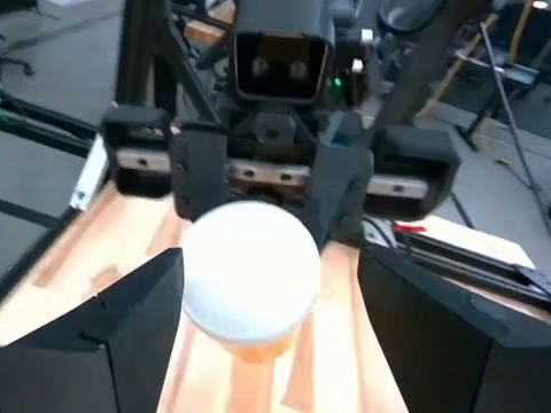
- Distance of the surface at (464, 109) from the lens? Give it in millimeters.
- 4239 millimeters or so.
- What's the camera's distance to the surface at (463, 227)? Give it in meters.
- I'd estimate 0.760 meters.
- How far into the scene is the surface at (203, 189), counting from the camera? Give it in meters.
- Looks like 0.175 meters.
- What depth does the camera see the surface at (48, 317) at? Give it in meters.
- Estimated at 0.337 meters.
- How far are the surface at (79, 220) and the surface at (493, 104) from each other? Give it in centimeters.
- Just about 447.4 centimeters.
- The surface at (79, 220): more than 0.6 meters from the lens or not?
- no
